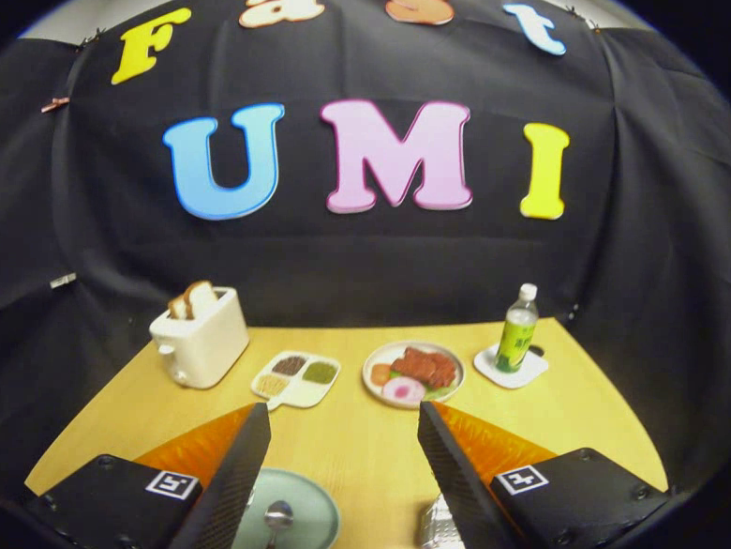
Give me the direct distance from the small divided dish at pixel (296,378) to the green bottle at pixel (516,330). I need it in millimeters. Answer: The small divided dish at pixel (296,378) and the green bottle at pixel (516,330) are 441 mm apart.
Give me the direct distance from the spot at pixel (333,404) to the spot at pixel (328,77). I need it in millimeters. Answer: The spot at pixel (333,404) and the spot at pixel (328,77) are 815 mm apart.
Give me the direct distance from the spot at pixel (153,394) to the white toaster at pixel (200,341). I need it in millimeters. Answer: The spot at pixel (153,394) and the white toaster at pixel (200,341) are 206 mm apart.
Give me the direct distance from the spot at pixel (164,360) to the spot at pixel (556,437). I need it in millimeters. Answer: The spot at pixel (164,360) and the spot at pixel (556,437) are 765 mm apart.
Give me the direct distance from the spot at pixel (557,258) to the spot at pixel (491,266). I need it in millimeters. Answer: The spot at pixel (557,258) and the spot at pixel (491,266) are 237 mm apart.
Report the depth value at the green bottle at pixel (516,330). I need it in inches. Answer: Relative to the camera, the green bottle at pixel (516,330) sits at a depth of 20.2 in.
